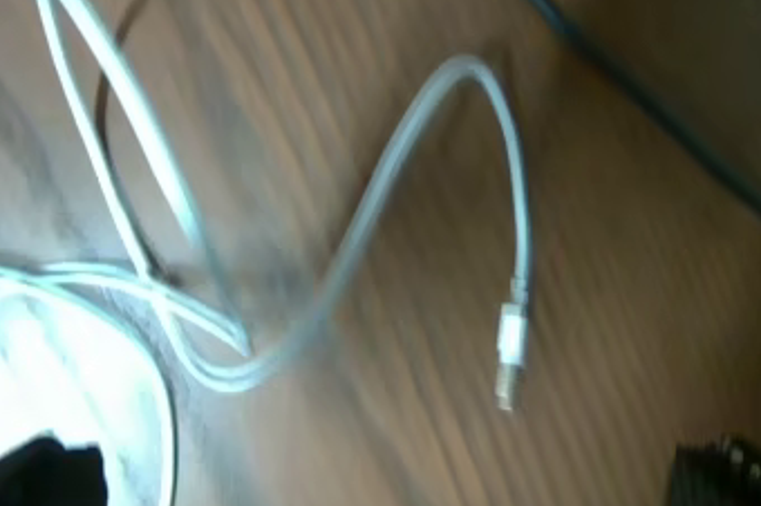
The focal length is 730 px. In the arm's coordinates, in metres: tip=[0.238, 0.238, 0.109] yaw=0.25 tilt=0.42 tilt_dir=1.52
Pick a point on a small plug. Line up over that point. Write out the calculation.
Small plug: at (511, 314)
Spot straight below the gripper: (333, 318)
Offset right in the picture ≈ 0.052 m
Offset up in the picture ≈ 0.000 m
Picture right, in the arm's axes = (cos(yaw), sin(yaw)) = (cos(0.25), sin(0.25)) = (0.969, 0.247)
Picture up, in the arm's axes = (-sin(yaw), cos(yaw)) = (-0.247, 0.969)
Move = offset right · picture right + offset up · picture up = 0.052 · (0.969, 0.247) + 0.000 · (-0.247, 0.969) = (0.050, 0.013) m
Target = tip + move = (0.238, 0.238) + (0.050, 0.013) = (0.288, 0.251) m
Length of the move = √(0.050² + 0.013²) = 0.052 m
Already lined up (within 0.02 m)? 0.052 ≥ 0.02, so no
